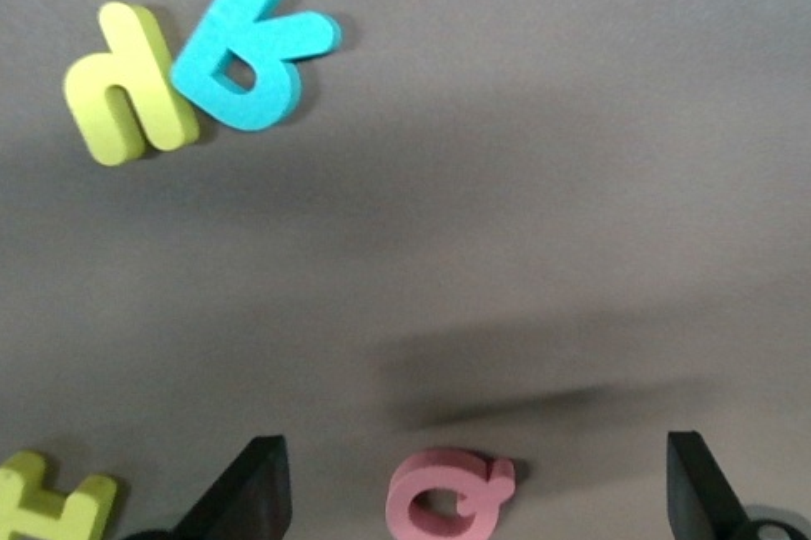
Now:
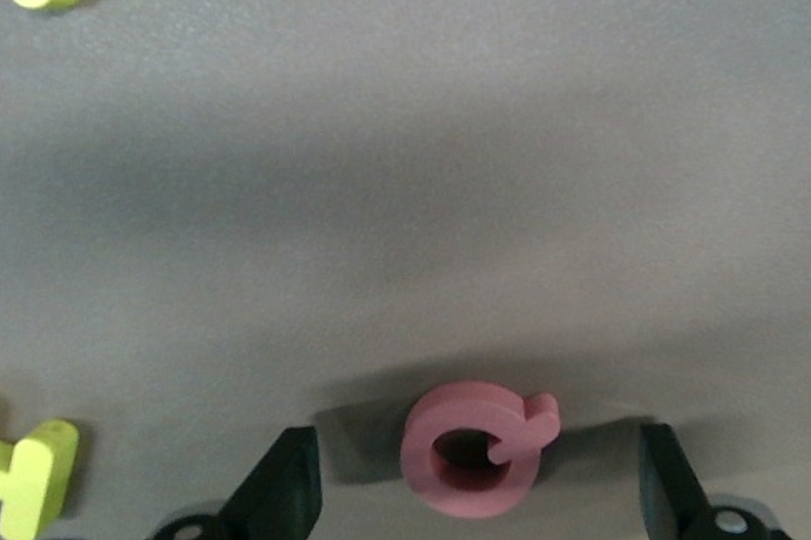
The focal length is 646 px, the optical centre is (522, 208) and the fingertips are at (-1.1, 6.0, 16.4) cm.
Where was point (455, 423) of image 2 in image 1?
[430, 484]
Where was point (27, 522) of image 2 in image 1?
out of view
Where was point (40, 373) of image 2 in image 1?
[86, 436]
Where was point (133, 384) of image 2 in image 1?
[165, 444]
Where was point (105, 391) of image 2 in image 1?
[141, 450]
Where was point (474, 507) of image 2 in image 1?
out of view
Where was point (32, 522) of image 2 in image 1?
out of view
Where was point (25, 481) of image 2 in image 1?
[73, 526]
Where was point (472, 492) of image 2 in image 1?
[446, 537]
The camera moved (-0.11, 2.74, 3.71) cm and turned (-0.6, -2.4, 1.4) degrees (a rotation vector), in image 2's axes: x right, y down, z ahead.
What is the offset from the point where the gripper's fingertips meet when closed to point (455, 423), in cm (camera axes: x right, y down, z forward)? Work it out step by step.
In image 1: (430, 484)
Lens distortion: small
Without the rotation = (430, 484) rotated by (0.6, 2.4, -1.4) degrees = (464, 477)
Shift in y = 477 - 423 = 54 px
Pixels from centre = 477 - 208 = 269 px
Depth = (focal length * move down - pixels from centre * move ahead) / shift = (646 * 2.74 - 269 * 3.71) / 54 = (1770.04 - 997.99) / 54 = 772.05 / 54 = 14.3 cm
Right of the camera = (x - centre x) * depth / focal length = (455 - 522) * 14.3 / 646 = -1.5 cm
Down from the camera = (y - centre y) * depth / focal length = (423 - 208) * 14.3 / 646 = 4.8 cm
From the fingertips = (right, down, depth) - fingertips = (-1.5, 4.8, 14.3) - (-1.1, 6.0, 16.4) = (-0.4, -1.2, -2.1) cm
Between the fingers? maybe
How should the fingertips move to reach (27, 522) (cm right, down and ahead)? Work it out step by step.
In image 1: out of view, so can't triangulate
Depth ≈ 15.3 cm
Right of the camera ≈ -11.9 cm
Down from the camera ≈ 7.5 cm
From the fingertips = (right, down, depth) - fingertips = (-11.9, 7.5, 15.3) - (-1.1, 6.0, 16.4) = (-10.8, 1.5, -1.1) cm
Between the fingers? no
